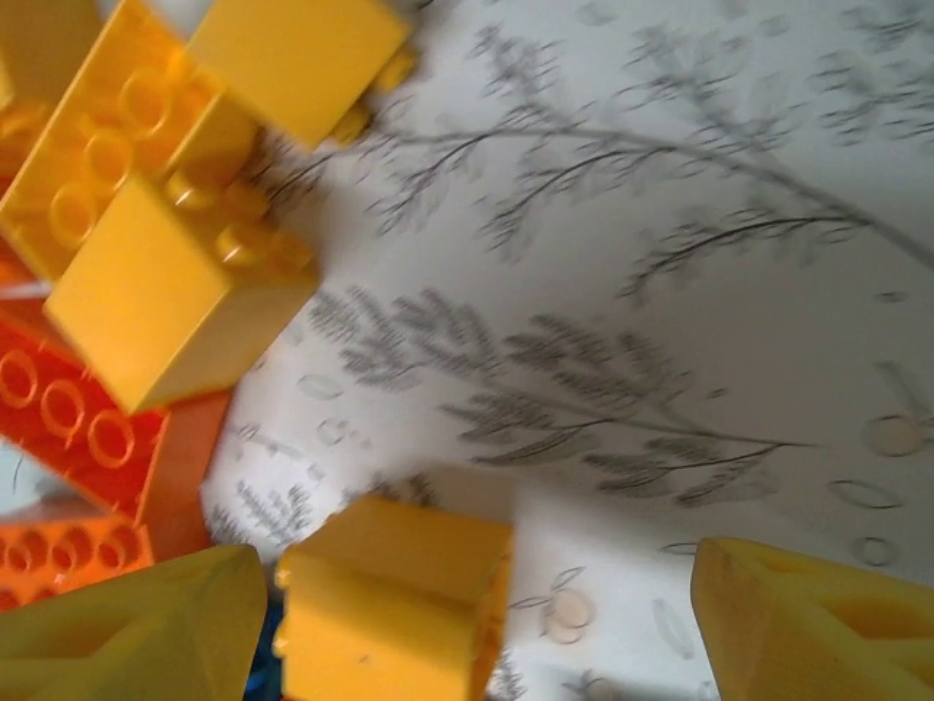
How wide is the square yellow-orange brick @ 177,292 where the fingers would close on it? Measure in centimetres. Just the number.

4.3

